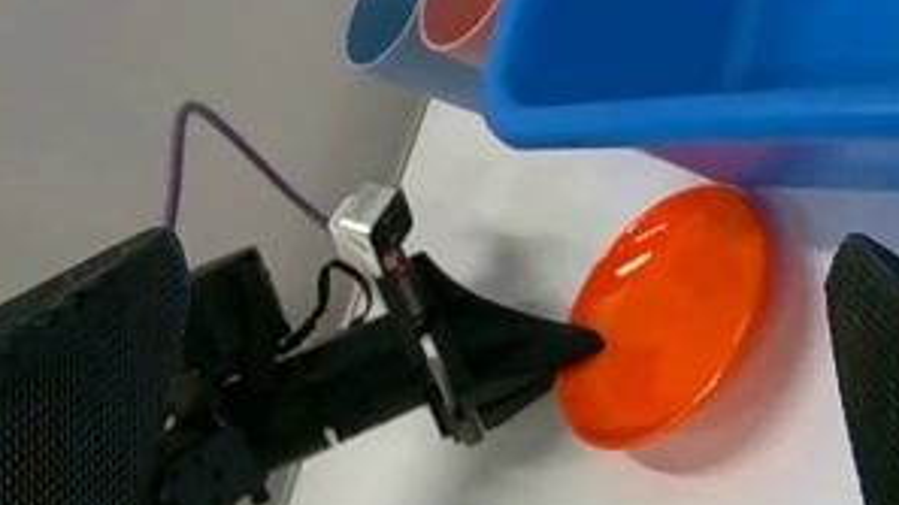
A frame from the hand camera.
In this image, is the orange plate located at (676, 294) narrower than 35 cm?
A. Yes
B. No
A.
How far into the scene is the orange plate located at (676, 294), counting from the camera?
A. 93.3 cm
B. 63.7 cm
B.
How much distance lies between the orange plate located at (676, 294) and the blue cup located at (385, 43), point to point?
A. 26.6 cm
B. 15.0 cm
A.
